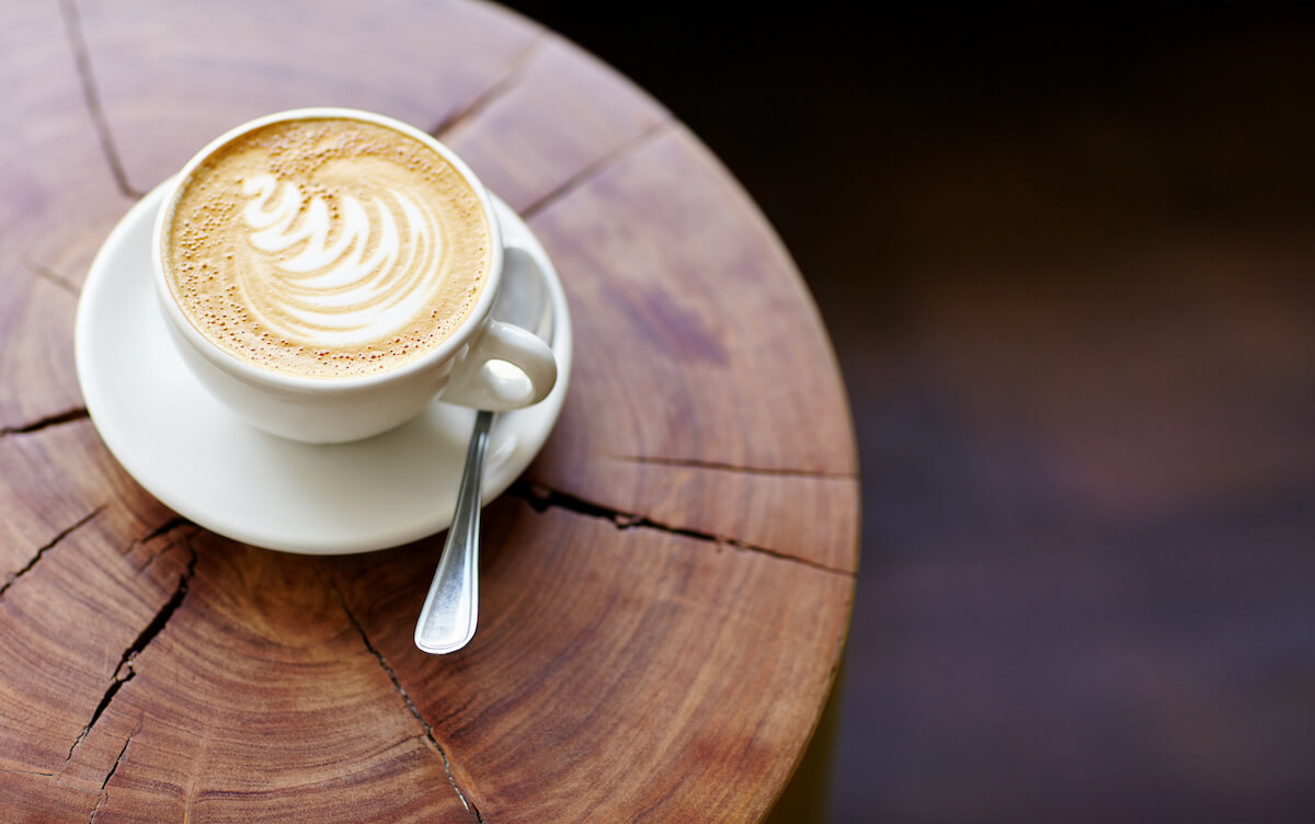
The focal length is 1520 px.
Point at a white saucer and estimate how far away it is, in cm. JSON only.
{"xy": [264, 462], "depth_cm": 45.6}
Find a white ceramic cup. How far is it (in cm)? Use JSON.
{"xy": [380, 388], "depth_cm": 42.2}
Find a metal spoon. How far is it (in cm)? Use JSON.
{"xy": [462, 533], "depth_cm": 45.1}
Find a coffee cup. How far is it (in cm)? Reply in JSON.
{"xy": [338, 277], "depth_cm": 44.3}
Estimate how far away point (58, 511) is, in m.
0.468
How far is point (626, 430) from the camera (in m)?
0.515
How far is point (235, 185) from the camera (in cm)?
44.4
